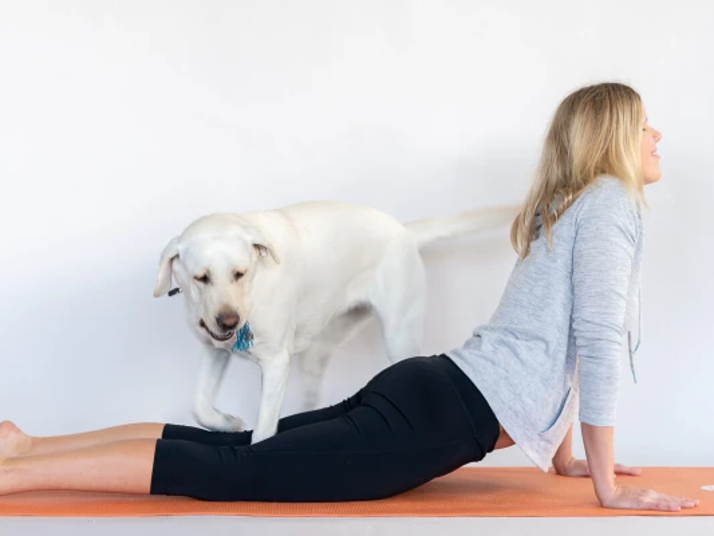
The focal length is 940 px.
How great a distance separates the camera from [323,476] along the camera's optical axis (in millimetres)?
2169

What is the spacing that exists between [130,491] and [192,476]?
14 centimetres

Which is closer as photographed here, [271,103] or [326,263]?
[326,263]

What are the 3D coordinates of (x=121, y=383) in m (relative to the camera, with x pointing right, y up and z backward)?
(-0.88, -0.43, -3.52)

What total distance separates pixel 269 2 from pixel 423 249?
1069 millimetres

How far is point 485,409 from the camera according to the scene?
7.22 ft

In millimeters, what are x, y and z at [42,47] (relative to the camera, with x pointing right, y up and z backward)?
(-1149, 805, -3432)

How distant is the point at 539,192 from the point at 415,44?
1.25 meters

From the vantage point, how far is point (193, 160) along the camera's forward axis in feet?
11.3

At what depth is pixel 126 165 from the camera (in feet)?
11.3

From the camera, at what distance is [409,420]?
7.15 feet

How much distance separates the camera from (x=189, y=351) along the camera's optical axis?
11.5 ft

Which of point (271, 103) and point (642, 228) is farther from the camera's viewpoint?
point (271, 103)

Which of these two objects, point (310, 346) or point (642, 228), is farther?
point (310, 346)

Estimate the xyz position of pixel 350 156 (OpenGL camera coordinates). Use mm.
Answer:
(-24, 410, -3430)

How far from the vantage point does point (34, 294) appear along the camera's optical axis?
349 cm

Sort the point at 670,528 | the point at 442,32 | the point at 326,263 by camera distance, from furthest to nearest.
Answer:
the point at 442,32
the point at 326,263
the point at 670,528

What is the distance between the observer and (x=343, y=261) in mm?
2901

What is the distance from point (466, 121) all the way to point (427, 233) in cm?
54

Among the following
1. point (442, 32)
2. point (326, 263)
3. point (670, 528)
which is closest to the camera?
point (670, 528)

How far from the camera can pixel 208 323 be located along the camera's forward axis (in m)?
2.48

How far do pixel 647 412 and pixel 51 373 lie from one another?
222 centimetres

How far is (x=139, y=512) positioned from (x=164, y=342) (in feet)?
4.79
